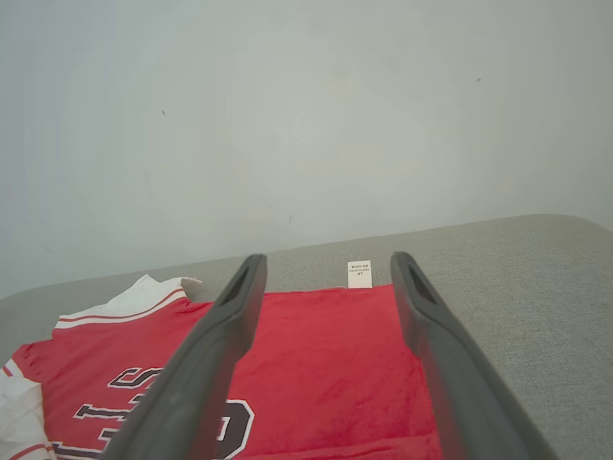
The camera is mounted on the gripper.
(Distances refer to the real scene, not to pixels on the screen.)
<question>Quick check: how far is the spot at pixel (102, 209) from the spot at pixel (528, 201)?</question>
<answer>88.3 cm.</answer>
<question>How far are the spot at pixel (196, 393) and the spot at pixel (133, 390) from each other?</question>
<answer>27.0 cm.</answer>
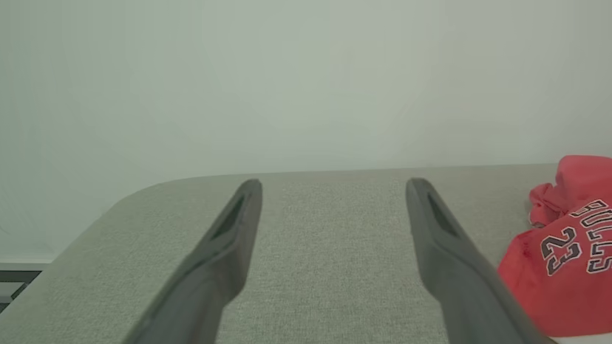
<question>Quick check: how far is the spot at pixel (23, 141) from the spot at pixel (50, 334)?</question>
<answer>56.2 cm.</answer>
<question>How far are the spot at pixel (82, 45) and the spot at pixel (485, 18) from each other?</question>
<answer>66.8 cm.</answer>
